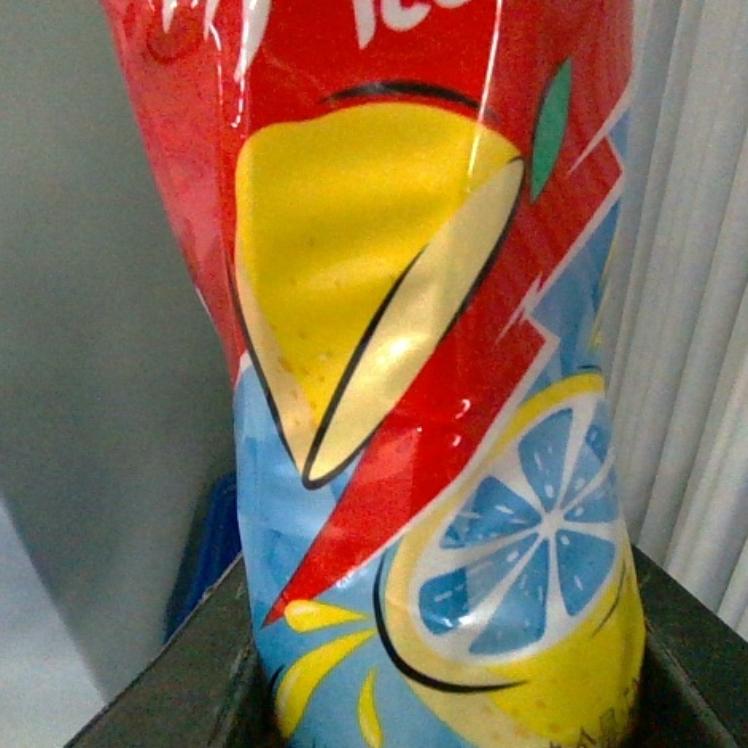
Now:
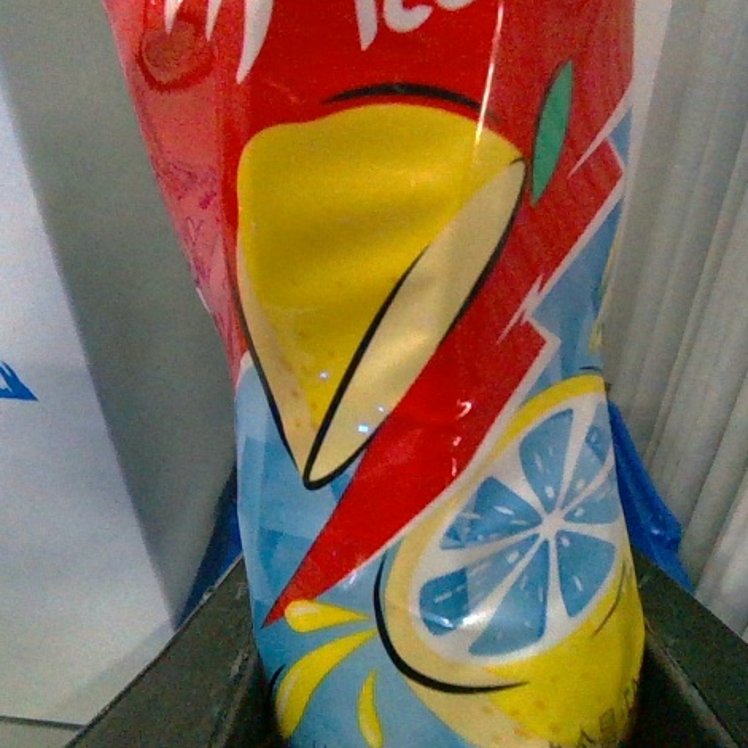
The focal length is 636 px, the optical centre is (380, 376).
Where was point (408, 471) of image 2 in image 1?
moved
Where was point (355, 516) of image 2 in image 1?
moved
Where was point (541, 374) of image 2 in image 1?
moved
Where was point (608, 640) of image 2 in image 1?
on the gripper
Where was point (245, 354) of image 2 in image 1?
on the gripper
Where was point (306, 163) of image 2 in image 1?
moved
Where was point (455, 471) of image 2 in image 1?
moved
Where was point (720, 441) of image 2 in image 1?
[648, 503]
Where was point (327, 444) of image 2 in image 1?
moved
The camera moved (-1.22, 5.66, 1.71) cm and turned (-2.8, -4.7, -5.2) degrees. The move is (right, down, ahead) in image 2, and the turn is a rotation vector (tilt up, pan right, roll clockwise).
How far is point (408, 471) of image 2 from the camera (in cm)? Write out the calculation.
Same point in image 1: it moved, so can't triangulate
Depth ≈ 6.3 cm
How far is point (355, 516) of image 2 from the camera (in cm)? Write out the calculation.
Same point in image 1: it moved, so can't triangulate
Depth ≈ 6.4 cm
